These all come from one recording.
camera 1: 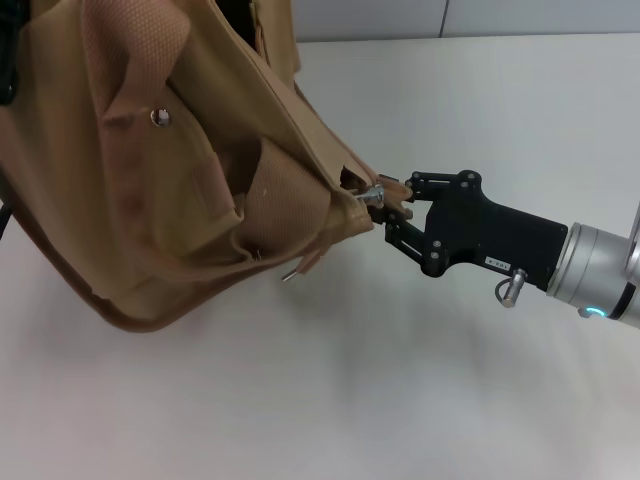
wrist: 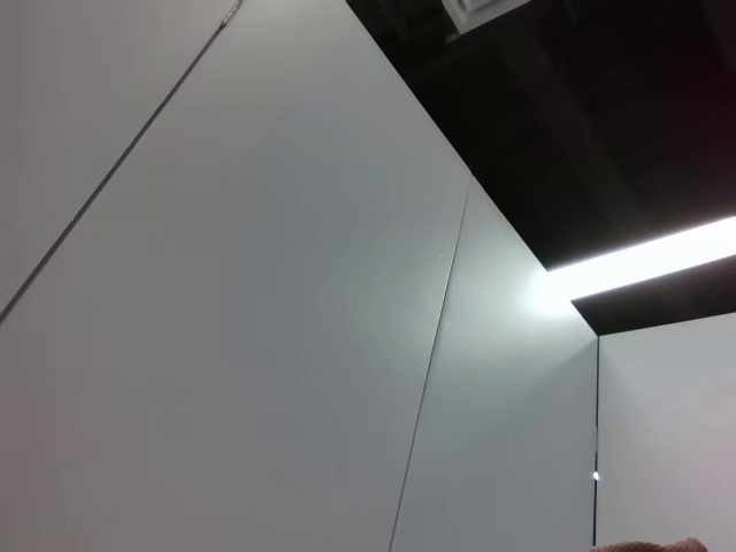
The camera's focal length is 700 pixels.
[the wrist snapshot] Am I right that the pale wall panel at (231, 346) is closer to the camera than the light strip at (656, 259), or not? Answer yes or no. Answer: yes
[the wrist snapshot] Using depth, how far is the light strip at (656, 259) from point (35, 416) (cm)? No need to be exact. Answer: 303 cm
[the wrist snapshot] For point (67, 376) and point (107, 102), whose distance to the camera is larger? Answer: point (107, 102)
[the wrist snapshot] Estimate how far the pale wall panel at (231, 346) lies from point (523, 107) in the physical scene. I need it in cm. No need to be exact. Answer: 223 cm
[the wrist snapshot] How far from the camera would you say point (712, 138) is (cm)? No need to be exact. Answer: 246 cm
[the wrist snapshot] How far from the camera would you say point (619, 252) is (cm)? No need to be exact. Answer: 318 cm
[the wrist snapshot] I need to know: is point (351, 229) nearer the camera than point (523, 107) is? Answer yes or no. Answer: yes
